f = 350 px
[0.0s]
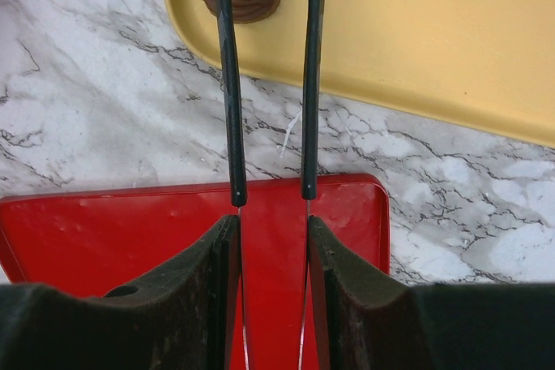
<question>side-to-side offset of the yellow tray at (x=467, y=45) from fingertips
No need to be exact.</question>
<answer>99mm right</answer>
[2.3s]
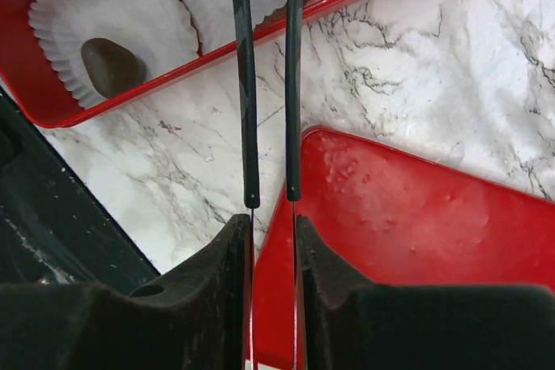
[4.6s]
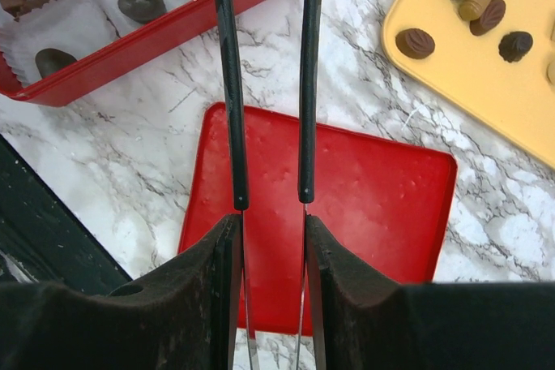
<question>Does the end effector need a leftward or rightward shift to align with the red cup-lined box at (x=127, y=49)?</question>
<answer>left</answer>
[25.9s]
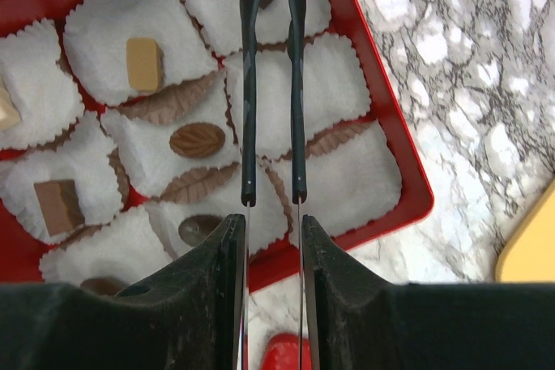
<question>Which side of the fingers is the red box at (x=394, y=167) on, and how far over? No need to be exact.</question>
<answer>77mm right</answer>
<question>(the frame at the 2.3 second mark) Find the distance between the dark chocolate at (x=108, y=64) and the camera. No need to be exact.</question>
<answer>193mm</answer>
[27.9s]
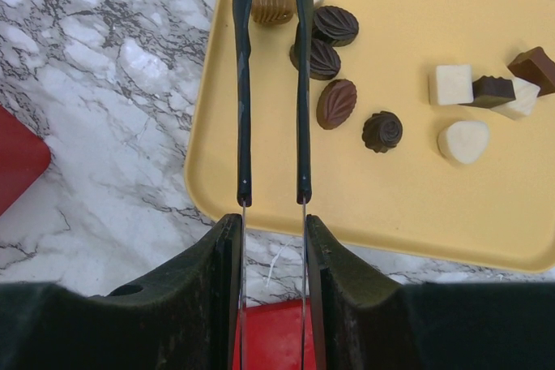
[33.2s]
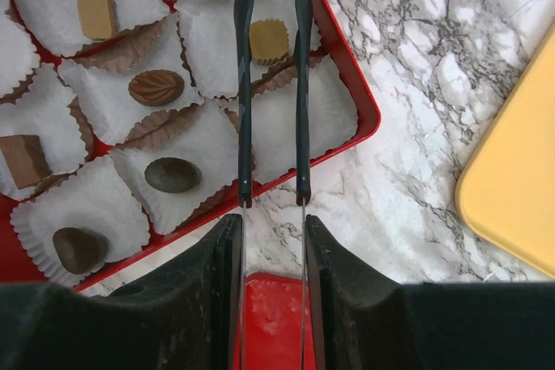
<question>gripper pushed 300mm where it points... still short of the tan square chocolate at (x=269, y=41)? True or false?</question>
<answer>false</answer>
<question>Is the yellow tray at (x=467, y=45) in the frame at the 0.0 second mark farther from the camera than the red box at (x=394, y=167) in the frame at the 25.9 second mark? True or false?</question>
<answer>false</answer>
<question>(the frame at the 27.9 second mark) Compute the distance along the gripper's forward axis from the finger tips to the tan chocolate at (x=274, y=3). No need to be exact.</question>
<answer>140mm</answer>
